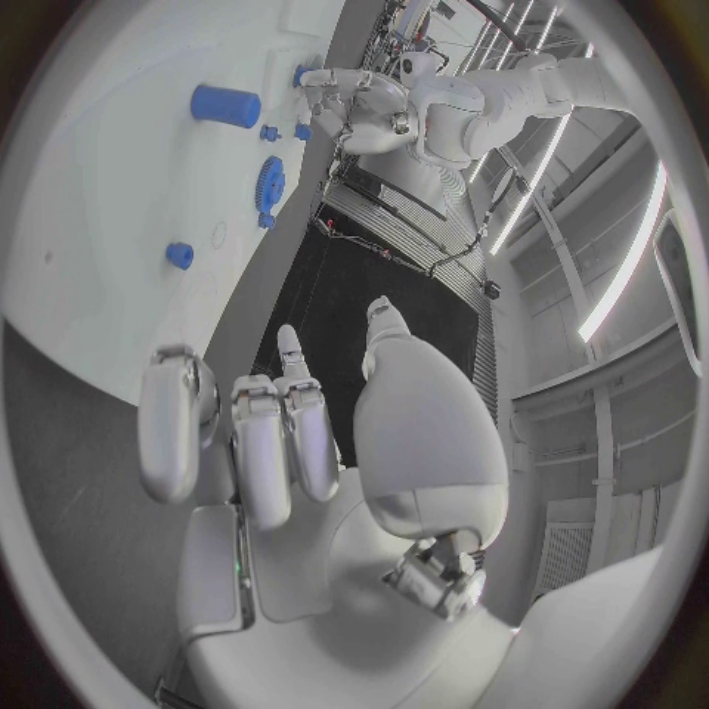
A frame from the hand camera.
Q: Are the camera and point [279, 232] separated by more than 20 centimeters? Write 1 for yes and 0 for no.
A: 1
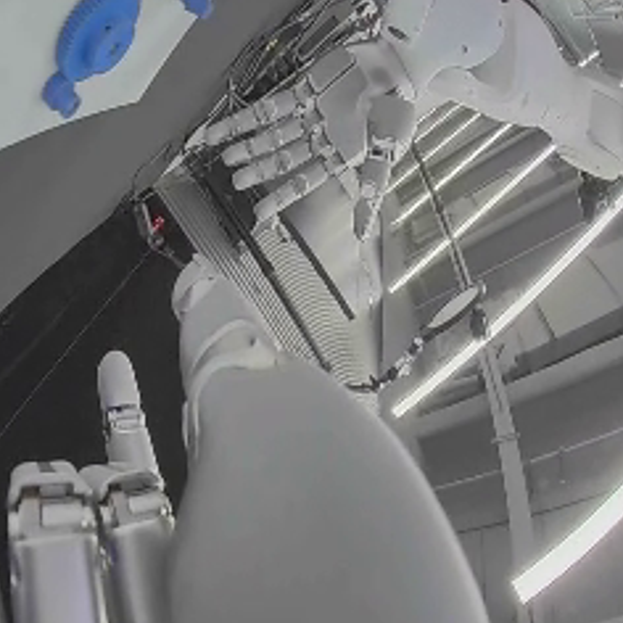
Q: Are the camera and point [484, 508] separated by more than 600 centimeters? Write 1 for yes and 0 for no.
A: 0
